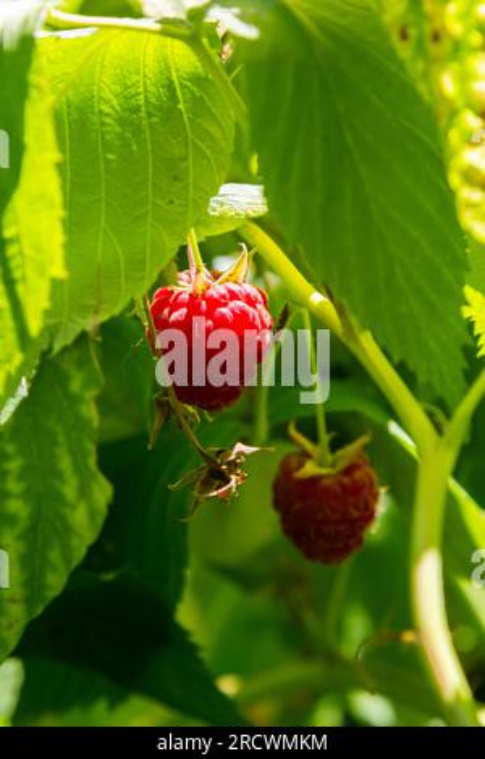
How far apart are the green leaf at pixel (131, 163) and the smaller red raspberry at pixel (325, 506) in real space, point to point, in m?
Estimated: 0.092 m.
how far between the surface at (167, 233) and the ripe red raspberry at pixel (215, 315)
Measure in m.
That's roughly 0.016 m.
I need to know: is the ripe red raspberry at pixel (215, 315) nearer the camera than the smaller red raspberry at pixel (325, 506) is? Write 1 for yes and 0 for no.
1
